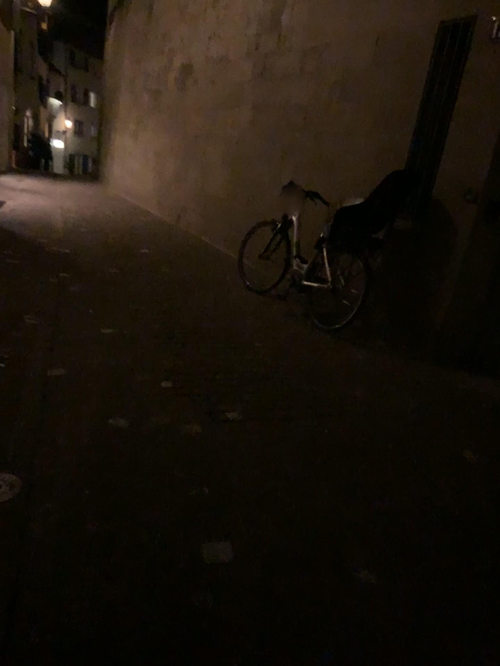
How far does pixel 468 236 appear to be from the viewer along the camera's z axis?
3777 mm

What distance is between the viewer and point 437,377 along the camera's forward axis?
375 cm

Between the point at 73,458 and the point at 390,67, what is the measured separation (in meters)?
3.82

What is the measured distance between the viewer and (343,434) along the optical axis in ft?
9.30

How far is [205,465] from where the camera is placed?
8.02ft

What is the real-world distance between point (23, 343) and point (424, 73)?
3514 mm

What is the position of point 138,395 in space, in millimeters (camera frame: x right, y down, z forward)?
(-605, 380, 3018)

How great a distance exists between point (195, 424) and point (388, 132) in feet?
10.1

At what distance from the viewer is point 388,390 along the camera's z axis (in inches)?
135

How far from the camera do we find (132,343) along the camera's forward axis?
146 inches

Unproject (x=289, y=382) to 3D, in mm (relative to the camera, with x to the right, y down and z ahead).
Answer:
(245, 348, 3396)

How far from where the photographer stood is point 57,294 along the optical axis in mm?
4543

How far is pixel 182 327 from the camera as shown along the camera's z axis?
4.12 meters

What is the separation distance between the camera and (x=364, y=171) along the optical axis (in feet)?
15.7

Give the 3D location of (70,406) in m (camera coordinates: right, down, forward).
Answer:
(-0.91, 0.41, 2.81)

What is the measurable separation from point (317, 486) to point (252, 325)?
6.91 feet
